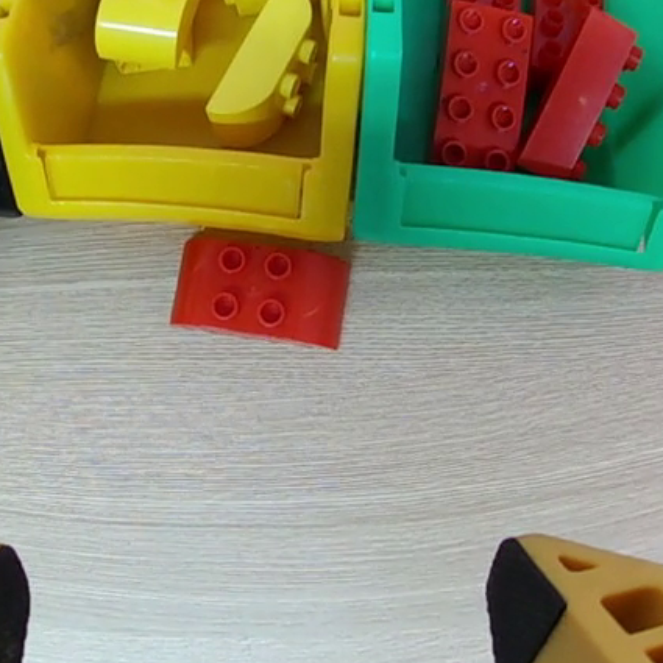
If the photo were rotated 360 degrees, which side would the yellow bin at <81, 163> end up on, right or left?
(A) left
(B) right
Answer: A
If the yellow bin at <81, 163> were pushed to the left in the image, would it end up nearer the photo's centre?
(A) yes
(B) no
Answer: B
